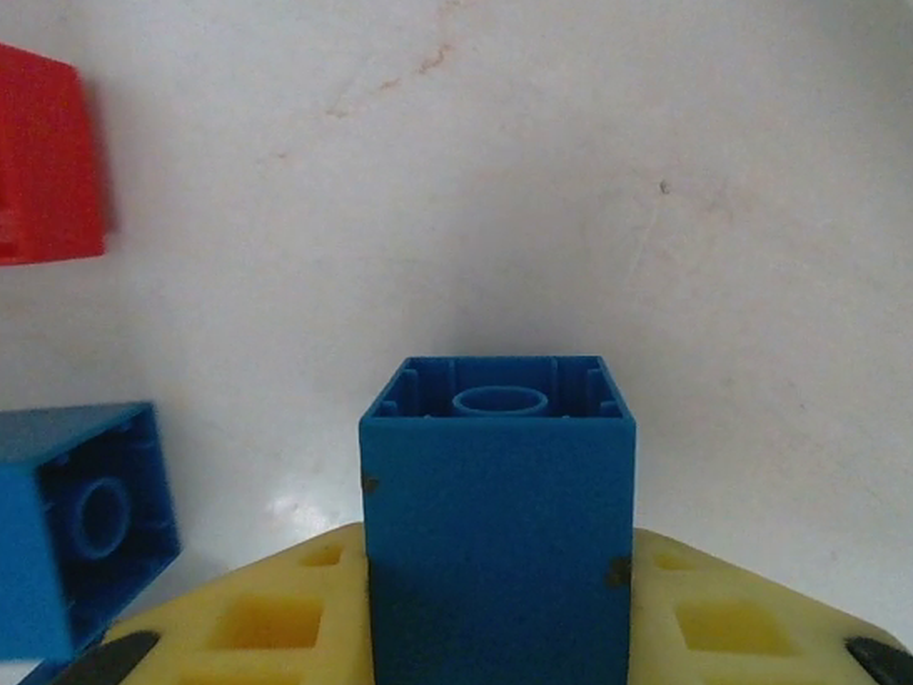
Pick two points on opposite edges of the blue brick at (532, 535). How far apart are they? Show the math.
Physical size ≈ 3.0 cm
Edges: (365, 537), (631, 534)
Size in the image = √((631 - 365)² + (537 - 534)²) = 266 px
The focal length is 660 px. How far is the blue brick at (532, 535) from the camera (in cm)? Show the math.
Depth = focal length × physical size / size in the image = 660 × 3.0 / 266 = 7.4 cm
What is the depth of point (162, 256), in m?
0.117
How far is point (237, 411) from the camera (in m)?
0.122
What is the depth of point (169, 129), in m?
0.113
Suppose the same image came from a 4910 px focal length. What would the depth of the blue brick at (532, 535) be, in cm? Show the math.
Depth = focal length × physical size / size in the image = 4910 × 3.0 / 266 = 55.4 cm
